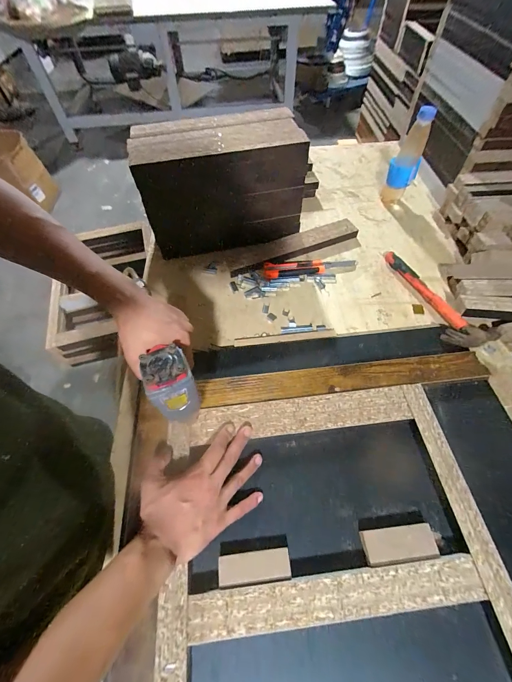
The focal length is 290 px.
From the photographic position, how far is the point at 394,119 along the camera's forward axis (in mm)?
2048

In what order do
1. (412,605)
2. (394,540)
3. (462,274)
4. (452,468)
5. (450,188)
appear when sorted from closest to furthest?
1. (412,605)
2. (394,540)
3. (452,468)
4. (462,274)
5. (450,188)

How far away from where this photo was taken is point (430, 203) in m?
0.776

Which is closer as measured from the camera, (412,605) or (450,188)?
(412,605)

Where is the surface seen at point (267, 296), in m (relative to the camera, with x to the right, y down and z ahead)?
(0.024, -0.090, 0.585)

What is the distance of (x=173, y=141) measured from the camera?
514 millimetres

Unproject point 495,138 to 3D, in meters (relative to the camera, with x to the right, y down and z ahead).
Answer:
(0.500, -0.424, 0.609)

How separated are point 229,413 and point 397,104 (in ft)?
8.258

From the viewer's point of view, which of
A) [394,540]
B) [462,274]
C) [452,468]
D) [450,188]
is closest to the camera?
[394,540]

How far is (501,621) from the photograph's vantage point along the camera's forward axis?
29.4 centimetres

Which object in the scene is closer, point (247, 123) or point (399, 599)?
point (399, 599)

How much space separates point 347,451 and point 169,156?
21.56 inches

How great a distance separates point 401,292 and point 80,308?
3.405 ft

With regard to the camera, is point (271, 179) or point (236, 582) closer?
point (236, 582)

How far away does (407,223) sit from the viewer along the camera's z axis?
724 mm

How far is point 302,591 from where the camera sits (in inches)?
12.15

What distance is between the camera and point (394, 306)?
568mm

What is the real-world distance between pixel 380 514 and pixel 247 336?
1.077ft

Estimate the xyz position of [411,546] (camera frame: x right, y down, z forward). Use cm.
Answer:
(17.7, 23.4, 33.2)

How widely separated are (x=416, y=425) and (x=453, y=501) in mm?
94

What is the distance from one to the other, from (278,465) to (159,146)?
0.559 m

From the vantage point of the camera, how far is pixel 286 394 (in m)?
0.434

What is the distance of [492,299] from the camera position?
523 millimetres
